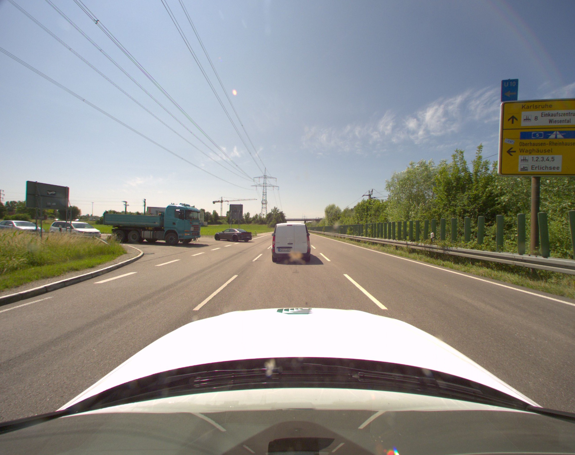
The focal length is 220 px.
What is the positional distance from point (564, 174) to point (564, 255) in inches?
134

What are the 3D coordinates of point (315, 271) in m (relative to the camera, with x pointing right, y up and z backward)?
(0.81, -1.54, -7.41)

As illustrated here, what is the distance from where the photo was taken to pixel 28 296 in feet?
15.9

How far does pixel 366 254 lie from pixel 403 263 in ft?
10.4

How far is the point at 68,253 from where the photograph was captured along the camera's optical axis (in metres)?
8.86

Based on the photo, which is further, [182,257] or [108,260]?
[182,257]

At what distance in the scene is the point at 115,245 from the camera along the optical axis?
11505 mm

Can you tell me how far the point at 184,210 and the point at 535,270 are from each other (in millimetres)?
19886

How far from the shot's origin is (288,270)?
7722mm

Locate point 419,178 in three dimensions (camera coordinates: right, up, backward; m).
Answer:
(10.60, 3.90, -17.81)

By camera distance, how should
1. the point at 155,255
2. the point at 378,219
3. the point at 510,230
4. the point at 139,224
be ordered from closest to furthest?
1. the point at 510,230
2. the point at 155,255
3. the point at 139,224
4. the point at 378,219

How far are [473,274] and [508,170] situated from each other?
3773 millimetres

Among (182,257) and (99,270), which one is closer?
(99,270)

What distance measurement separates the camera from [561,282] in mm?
5423

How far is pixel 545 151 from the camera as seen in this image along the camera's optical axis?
717 centimetres

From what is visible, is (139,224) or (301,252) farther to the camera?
(139,224)

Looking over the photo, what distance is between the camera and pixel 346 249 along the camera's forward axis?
1507 cm

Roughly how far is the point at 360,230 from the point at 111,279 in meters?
19.7

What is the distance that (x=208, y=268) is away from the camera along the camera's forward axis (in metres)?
8.18

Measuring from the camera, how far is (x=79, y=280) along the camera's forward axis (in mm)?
6271

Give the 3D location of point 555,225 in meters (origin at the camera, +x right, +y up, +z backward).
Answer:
(10.66, 0.02, -8.70)

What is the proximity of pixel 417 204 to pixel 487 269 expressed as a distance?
35.4 ft

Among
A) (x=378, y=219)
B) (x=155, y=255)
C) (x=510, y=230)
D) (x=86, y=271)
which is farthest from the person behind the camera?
(x=378, y=219)
